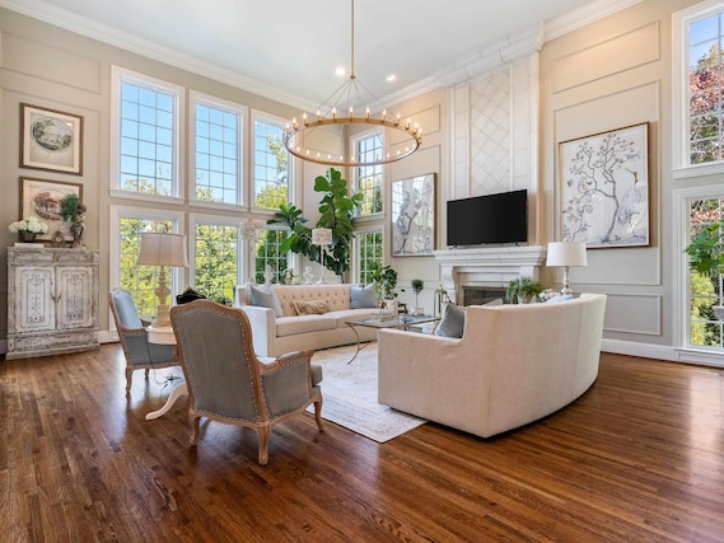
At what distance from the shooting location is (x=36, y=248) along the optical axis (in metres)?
5.02

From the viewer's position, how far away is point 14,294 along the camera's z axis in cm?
486

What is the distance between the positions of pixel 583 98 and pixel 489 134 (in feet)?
4.71

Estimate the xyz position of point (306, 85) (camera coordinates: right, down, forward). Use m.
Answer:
(-1.10, -3.62, 7.86)

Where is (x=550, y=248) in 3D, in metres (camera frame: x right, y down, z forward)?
(2.13, -0.26, 4.60)

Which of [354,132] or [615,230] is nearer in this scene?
[615,230]

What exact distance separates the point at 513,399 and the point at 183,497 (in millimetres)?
2001

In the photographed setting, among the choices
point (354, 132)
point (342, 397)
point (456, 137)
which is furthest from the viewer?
point (354, 132)

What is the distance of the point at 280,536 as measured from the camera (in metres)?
1.65

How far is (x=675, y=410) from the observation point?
3190 millimetres

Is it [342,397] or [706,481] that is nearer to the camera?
[706,481]

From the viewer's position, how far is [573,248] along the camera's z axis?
4433 millimetres

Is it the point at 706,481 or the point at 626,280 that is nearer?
the point at 706,481

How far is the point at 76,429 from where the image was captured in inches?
107

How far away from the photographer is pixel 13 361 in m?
4.75

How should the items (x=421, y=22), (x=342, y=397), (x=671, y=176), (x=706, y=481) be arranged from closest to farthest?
(x=706, y=481)
(x=342, y=397)
(x=671, y=176)
(x=421, y=22)

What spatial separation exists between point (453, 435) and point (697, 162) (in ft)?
15.5

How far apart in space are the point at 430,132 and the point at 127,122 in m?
5.19

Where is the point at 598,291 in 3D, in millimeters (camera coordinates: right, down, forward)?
(3225, 278, 5552)

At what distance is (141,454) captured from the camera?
2.36m

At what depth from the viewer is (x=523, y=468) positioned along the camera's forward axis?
2222 millimetres

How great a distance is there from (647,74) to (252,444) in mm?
6209

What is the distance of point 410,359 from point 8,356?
5.02 meters
